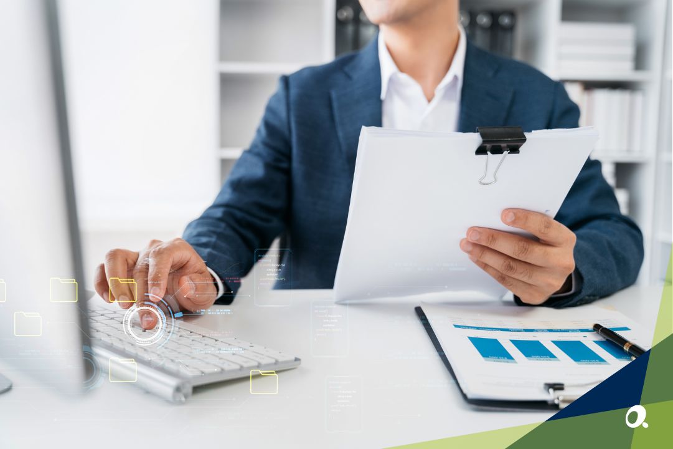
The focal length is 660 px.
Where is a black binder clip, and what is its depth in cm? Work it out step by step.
Location: (498, 146)
Opposite edges: (479, 183), (510, 126)
Span in pixels = √((510 − 479)² + (183 − 126)²) = 65 px
Real span ≈ 6.6 cm
Depth = focal length × real span ÷ span in pixels = 660 × 6.6 ÷ 65 = 67.0 cm
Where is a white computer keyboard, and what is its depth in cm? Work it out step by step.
Location: (188, 351)
Opposite edges: (91, 333), (297, 365)
Span in pixels = √((297 − 91)² + (365 − 333)²) = 208 px
Real span ≈ 20.1 cm
Depth = focal length × real span ÷ span in pixels = 660 × 20.1 ÷ 208 = 63.8 cm
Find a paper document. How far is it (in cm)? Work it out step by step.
Location: (442, 206)
Opposite edges: (340, 257), (596, 133)
Span in pixels = √((596 − 340)² + (257 − 133)²) = 284 px
Real span ≈ 31.4 cm
Depth = focal length × real span ÷ span in pixels = 660 × 31.4 ÷ 284 = 73.0 cm
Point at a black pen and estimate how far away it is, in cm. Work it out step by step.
Location: (619, 340)
Opposite edges: (593, 325), (641, 355)
Span in pixels = √((641 − 593)² + (355 − 325)²) = 57 px
Real span ≈ 6.1 cm
Depth = focal length × real span ÷ span in pixels = 660 × 6.1 ÷ 57 = 70.6 cm
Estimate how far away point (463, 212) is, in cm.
73.8
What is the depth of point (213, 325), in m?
0.684
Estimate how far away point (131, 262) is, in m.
0.710
